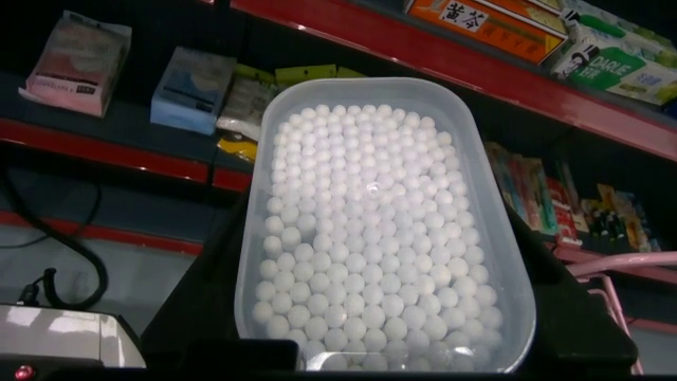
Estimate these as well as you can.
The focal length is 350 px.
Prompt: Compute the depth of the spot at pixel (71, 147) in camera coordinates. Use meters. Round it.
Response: Roughly 0.65 meters.

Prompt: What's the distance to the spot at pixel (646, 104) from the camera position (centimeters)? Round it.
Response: Roughly 49 centimeters.

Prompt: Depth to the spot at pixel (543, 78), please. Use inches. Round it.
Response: Roughly 17 inches.

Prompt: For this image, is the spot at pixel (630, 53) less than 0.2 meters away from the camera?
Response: No.

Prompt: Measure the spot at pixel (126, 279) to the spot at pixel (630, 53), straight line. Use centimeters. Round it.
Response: Roughly 124 centimeters.

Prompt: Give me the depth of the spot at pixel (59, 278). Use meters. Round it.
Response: Roughly 0.99 meters.

